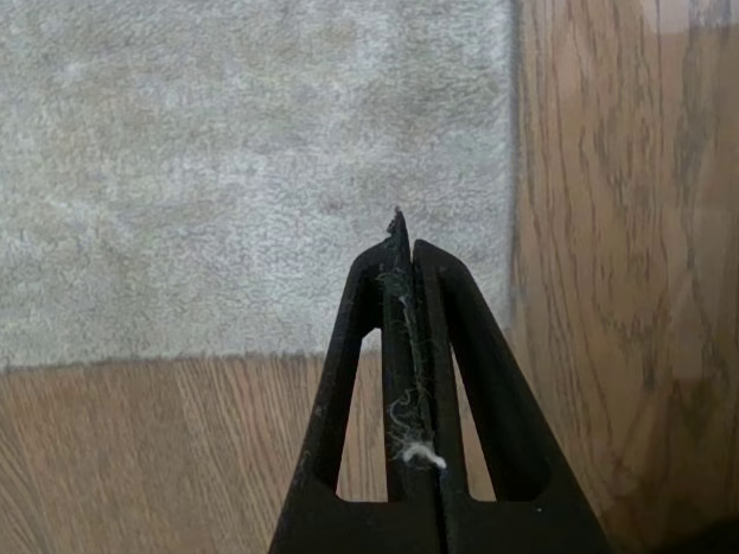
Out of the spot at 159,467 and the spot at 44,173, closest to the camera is the spot at 44,173.
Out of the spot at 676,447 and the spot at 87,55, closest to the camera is the spot at 87,55.
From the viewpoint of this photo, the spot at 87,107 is 17.3 inches away.
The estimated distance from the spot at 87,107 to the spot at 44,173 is 2.0 inches.
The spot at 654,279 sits 19.2 inches from the camera.
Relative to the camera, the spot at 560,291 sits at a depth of 19.4 inches.
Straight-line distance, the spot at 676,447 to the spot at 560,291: 5.9 inches.
